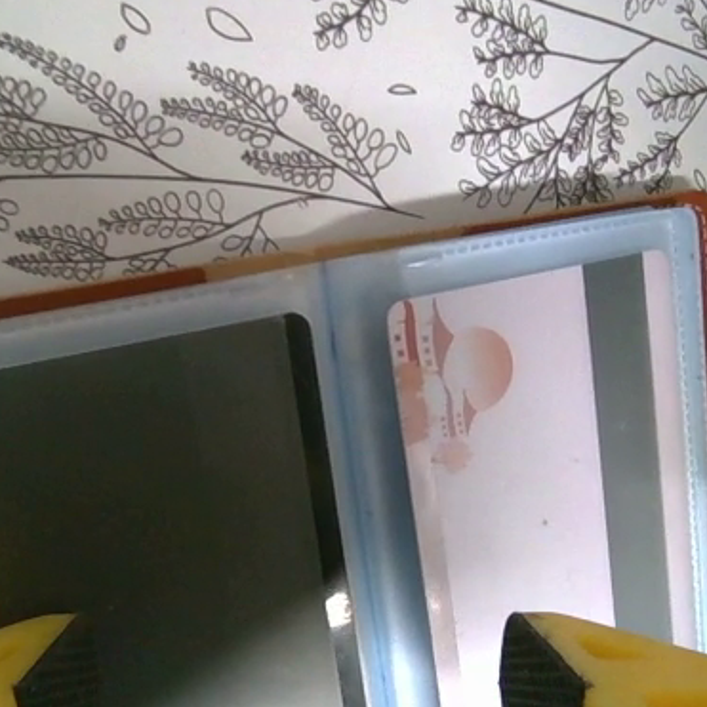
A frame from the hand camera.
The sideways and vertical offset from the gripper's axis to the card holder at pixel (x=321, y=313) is 3mm to the right and 34mm up.
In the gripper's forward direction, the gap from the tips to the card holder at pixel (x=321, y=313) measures 29mm.
